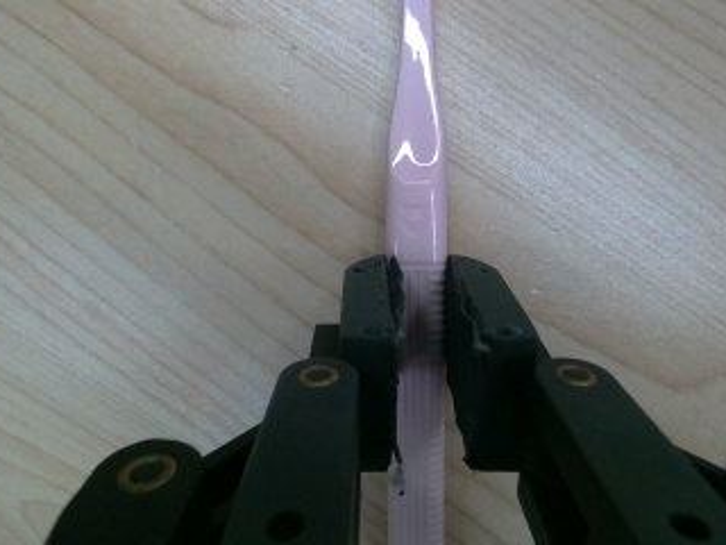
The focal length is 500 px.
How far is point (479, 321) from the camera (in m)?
0.076
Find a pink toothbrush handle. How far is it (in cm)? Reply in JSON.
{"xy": [416, 144], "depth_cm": 9.7}
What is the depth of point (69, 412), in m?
0.122
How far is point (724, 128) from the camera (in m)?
0.101
